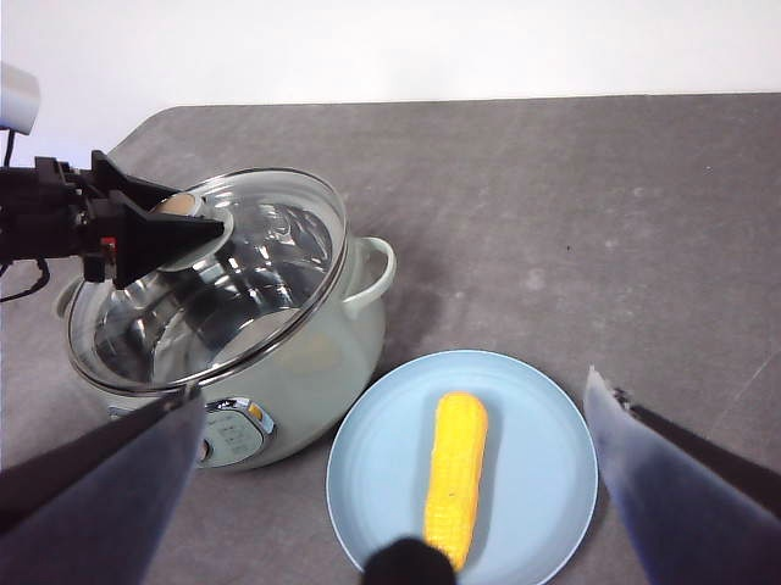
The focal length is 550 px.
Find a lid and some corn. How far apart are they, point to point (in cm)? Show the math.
Lid: at (193, 319), depth ~ 53.2 cm
Corn: at (461, 419), depth ~ 41.2 cm
Gap across the image ~ 25.5 cm
Depth gap = 53.2 - 41.2 = 12.0 cm
Total distance = sqrt(gap across the image**2 + depth gap**2) = sqrt(25.5**2 + 12.0**2) = 28.2 cm
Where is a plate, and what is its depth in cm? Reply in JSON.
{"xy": [538, 482], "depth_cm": 40.4}
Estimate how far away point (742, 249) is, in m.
0.509
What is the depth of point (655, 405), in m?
0.428
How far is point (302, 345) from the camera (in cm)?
39.2
